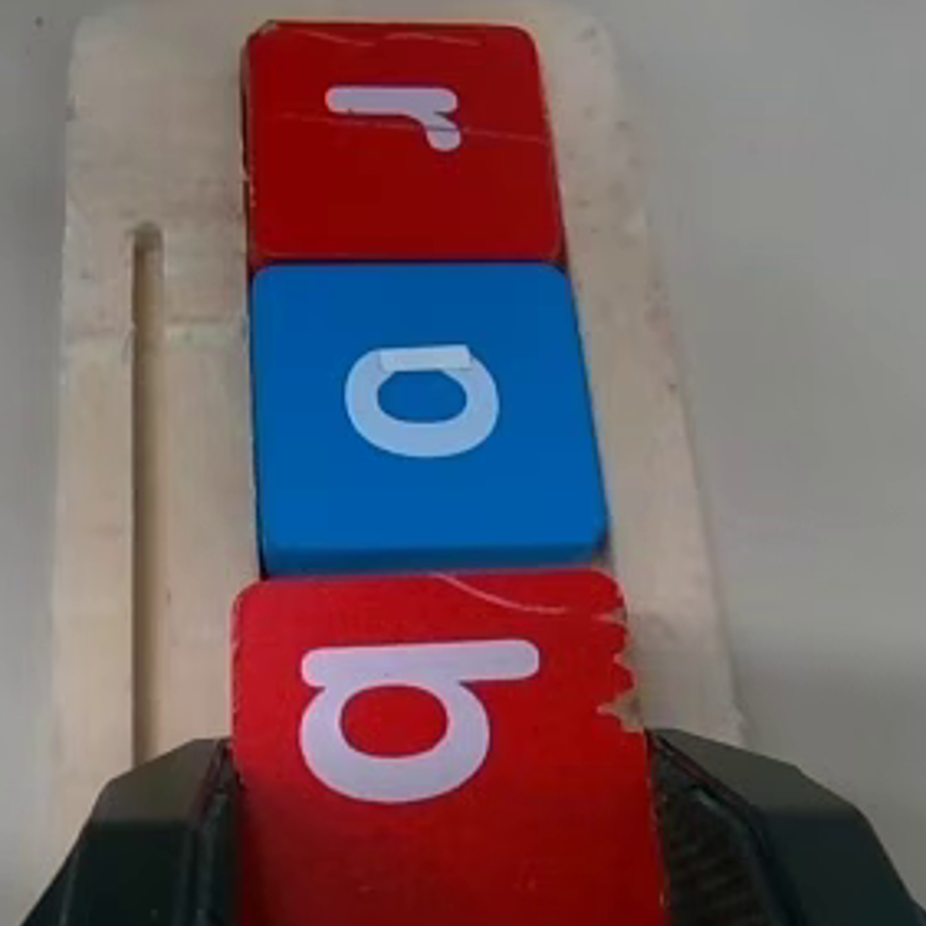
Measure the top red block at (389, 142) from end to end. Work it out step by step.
Real size ≈ 3.1 cm
Endpoints: (248, 146), (550, 139)
Size in the image = √((550 - 248)² + (146 - 139)²) = 302 px
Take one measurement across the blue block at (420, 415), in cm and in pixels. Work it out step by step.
Real size ≈ 3.1 cm
Endpoints: (253, 422), (588, 408)
Size in the image = √((588 - 253)² + (422 - 408)²) = 335 px
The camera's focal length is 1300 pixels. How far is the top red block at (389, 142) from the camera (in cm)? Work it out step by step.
Distance = focal length · real size / size in the image = 1300 · 3.1 / 302 = 13.3 cm
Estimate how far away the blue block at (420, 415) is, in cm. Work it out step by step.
Distance = focal length · real size / size in the image = 1300 · 3.1 / 335 = 12.0 cm
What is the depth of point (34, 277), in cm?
13.3
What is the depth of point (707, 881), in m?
0.081
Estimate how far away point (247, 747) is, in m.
0.095
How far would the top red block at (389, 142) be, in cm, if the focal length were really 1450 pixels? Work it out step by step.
Distance = focal length · real size / size in the image = 1450 · 3.1 / 302 = 14.9 cm
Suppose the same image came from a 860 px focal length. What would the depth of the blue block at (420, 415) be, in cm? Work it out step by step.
Distance = focal length · real size / size in the image = 860 · 3.1 / 335 = 8.0 cm
